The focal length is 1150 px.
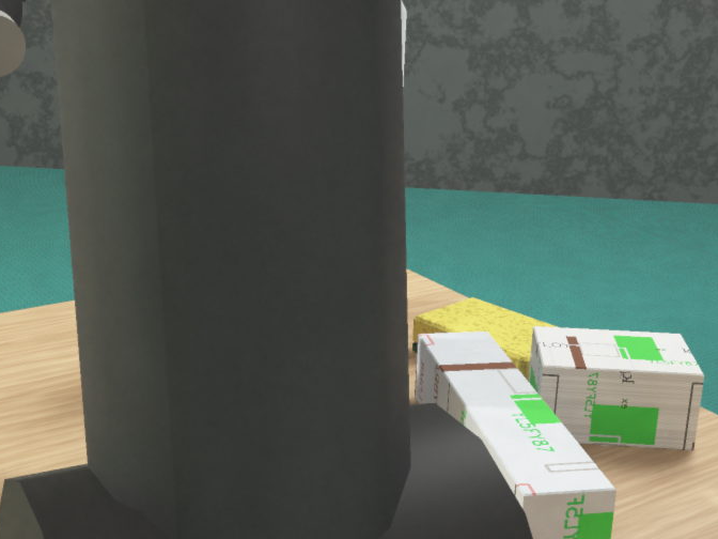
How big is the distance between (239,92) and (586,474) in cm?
33.7

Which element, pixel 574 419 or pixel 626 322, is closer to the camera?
pixel 574 419

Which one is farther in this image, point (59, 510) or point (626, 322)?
point (626, 322)

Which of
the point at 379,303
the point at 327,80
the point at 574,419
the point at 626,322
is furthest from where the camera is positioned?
the point at 626,322

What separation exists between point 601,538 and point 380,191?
1.011 ft

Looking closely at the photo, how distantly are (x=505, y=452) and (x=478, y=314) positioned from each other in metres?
0.23

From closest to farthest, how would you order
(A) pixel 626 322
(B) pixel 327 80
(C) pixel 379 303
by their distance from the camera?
(B) pixel 327 80 → (C) pixel 379 303 → (A) pixel 626 322

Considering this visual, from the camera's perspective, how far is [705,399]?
237.7 cm

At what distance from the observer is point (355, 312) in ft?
0.87

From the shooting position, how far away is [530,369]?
27.15 inches

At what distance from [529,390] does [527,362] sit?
0.09 metres

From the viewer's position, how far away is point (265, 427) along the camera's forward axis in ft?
0.85

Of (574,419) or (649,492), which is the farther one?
(574,419)

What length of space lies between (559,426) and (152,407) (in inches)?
13.65

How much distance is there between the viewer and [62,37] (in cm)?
26.2

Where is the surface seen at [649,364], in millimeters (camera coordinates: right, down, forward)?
(159, 52, 638)

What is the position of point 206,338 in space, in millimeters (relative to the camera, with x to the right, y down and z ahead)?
(-34, 15, 254)

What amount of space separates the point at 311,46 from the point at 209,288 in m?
0.06

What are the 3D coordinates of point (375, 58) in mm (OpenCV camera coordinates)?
(4, -47, 259)

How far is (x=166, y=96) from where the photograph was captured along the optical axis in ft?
0.80

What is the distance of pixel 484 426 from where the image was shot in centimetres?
56.8

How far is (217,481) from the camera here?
0.853 ft

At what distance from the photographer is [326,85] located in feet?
0.82
